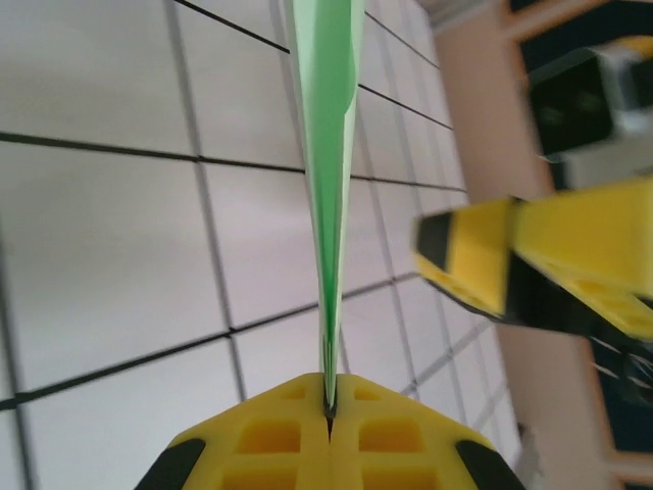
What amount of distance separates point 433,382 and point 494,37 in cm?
56.6

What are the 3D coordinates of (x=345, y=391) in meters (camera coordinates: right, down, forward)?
(0.004, 0.029, 0.082)

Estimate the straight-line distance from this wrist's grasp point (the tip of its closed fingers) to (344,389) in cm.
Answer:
1.3

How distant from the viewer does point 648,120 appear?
6.65 inches

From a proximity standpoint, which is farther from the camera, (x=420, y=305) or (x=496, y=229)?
(x=420, y=305)

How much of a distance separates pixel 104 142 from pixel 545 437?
2.472 feet

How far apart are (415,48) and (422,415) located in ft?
1.981

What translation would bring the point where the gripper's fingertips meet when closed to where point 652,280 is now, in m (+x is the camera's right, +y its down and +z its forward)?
(0.086, -0.025, 0.013)

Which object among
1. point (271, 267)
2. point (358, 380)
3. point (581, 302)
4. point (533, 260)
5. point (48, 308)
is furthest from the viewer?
point (271, 267)

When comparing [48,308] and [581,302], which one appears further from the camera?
[581,302]

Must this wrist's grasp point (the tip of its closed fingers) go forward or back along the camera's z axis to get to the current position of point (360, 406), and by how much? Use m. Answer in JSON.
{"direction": "back", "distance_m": 0.019}

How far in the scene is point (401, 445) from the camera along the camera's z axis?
0.239ft

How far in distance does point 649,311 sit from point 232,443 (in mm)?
127

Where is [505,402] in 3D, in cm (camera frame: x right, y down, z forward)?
(26.8, 23.0, 59.4)

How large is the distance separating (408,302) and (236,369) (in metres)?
0.224

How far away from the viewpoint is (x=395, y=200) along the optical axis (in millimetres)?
424

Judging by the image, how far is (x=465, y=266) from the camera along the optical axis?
7.26 inches

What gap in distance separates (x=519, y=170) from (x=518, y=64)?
17.0 centimetres

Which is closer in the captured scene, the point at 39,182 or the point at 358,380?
the point at 358,380

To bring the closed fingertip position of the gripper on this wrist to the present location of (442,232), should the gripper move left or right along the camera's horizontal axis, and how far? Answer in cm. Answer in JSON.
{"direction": "right", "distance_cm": 5.2}

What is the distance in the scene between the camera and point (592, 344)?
0.604 metres

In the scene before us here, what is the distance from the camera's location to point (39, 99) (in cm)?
16.9

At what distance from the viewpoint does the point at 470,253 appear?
185mm

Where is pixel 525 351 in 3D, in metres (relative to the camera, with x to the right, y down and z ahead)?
(0.330, 0.171, 0.657)

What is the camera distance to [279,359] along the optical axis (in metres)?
0.250

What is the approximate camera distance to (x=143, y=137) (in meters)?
0.204

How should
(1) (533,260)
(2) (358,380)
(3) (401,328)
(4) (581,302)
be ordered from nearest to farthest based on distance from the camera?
(2) (358,380) → (1) (533,260) → (4) (581,302) → (3) (401,328)
